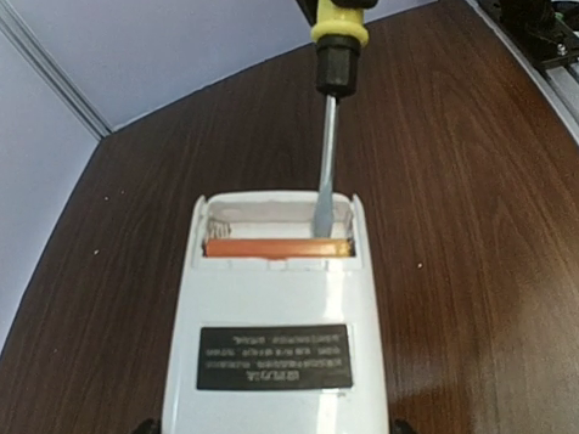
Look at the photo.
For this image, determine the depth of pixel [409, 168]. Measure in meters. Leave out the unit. 0.346
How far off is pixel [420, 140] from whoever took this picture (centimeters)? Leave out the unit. 36.2
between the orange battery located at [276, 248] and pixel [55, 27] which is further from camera pixel [55, 27]
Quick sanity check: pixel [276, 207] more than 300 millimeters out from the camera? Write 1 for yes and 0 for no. 0
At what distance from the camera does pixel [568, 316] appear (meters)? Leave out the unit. 0.208
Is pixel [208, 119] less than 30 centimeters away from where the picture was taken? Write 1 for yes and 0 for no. 0
